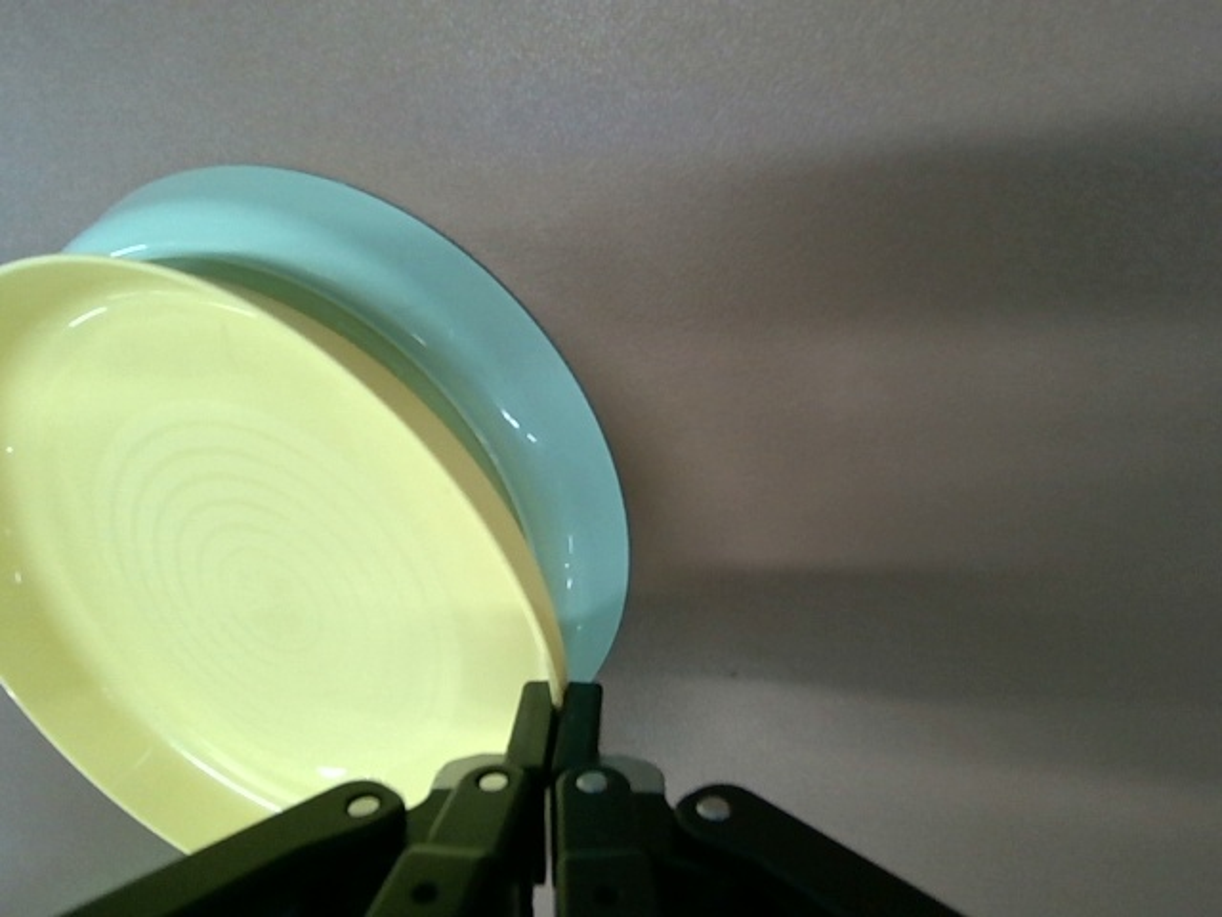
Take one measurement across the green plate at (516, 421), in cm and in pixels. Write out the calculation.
Real span ≈ 14.2 cm
Edges: (174, 174), (629, 558)
Apparent span = sqrt((629 - 174)^2 + (558 - 174)^2) = 595 px
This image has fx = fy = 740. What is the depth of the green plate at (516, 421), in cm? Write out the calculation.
Depth = focal length * real span / apparent span = 740 * 14.2 / 595 = 17.7 cm
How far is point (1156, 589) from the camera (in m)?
0.155
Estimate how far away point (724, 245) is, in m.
0.149
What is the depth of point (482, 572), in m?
0.161
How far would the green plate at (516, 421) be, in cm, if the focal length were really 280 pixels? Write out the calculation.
Depth = focal length * real span / apparent span = 280 * 14.2 / 595 = 6.7 cm
